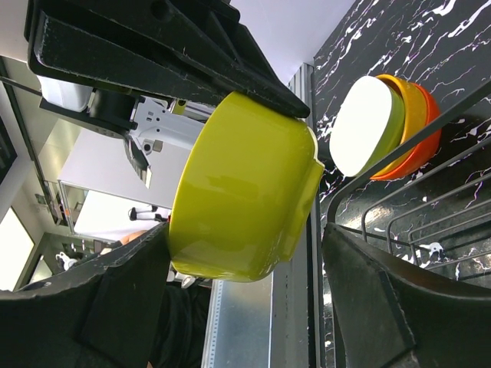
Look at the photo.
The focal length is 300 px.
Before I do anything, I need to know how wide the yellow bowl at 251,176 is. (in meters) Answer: About 0.061 m
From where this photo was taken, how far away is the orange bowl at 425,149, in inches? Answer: About 11.6 in
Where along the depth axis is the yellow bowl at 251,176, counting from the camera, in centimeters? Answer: About 12.8 cm
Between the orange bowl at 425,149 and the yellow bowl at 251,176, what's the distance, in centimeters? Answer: About 24.4 cm
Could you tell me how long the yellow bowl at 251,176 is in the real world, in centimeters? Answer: About 8.6 cm
